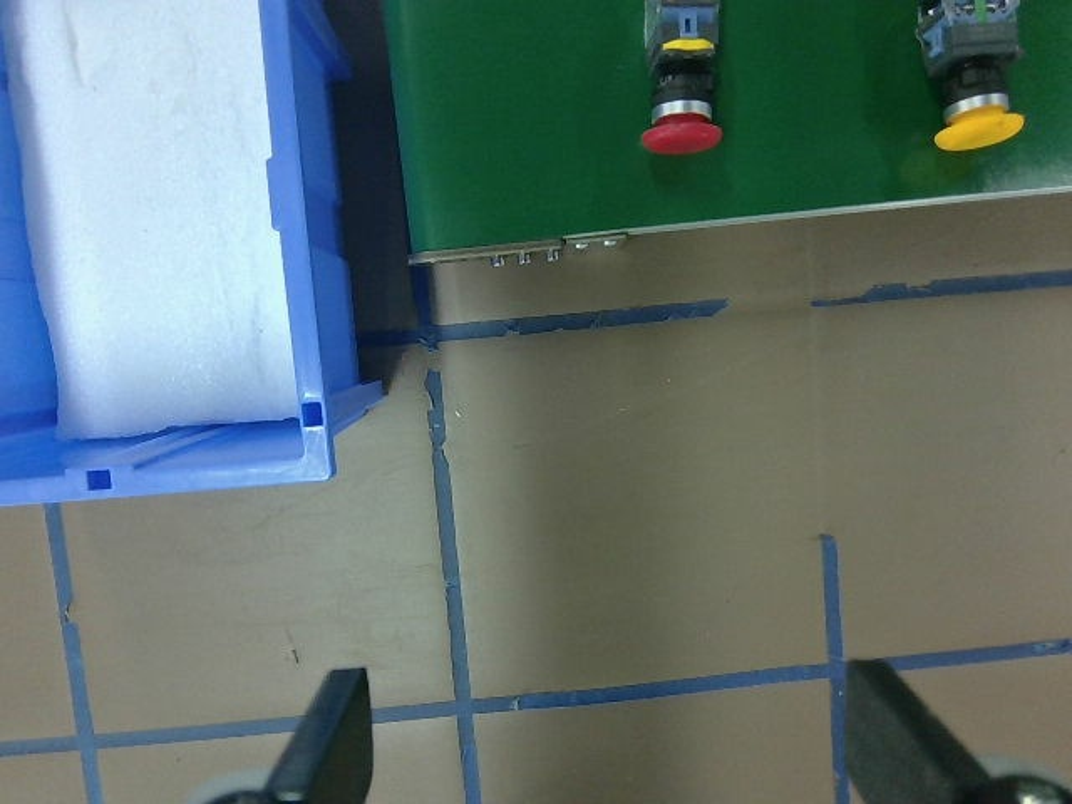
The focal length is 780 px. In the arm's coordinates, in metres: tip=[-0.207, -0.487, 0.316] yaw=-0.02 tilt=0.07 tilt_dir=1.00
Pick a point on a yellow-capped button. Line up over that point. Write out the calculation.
Yellow-capped button: pixel (980, 126)
Spot straight below the gripper: (545, 472)
Offset right in the picture ≈ 0.211 m
Offset up in the picture ≈ 0.175 m
Picture right, in the arm's axes = (cos(yaw), sin(yaw)) = (cos(-0.02), sin(-0.02)) = (1.000, -0.020)
Picture up, in the arm's axes = (-sin(yaw), cos(yaw)) = (0.020, 1.000)
Move = offset right × picture right + offset up × picture up = 0.211 × (1.000, -0.020) + 0.175 × (0.020, 1.000) = (0.214, 0.171) m
Target = tip + move = (-0.207, -0.487) + (0.214, 0.171) = (0.007, -0.316) m
Length of the move = √(0.214² + 0.171²) = 0.274 m
Lined up before moving (within 0.02 m)? 0.274 ≥ 0.02, so no
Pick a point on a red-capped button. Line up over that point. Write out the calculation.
Red-capped button: pixel (679, 134)
Spot straight below the gripper: (545, 472)
Offset right in the picture ≈ 0.066 m
Offset up in the picture ≈ 0.175 m
Picture right, in the arm's axes = (cos(yaw), sin(yaw)) = (cos(-0.02), sin(-0.02)) = (1.000, -0.020)
Picture up, in the arm's axes = (-sin(yaw), cos(yaw)) = (0.020, 1.000)
Move = offset right × picture right + offset up × picture up = 0.066 × (1.000, -0.020) + 0.175 × (0.020, 1.000) = (0.070, 0.174) m
Target = tip + move = (-0.207, -0.487) + (0.070, 0.174) = (-0.137, -0.313) m
Length of the move = √(0.070² + 0.174²) = 0.188 m
Lined up before moving (within 0.02 m)? 0.188 ≥ 0.02, so no
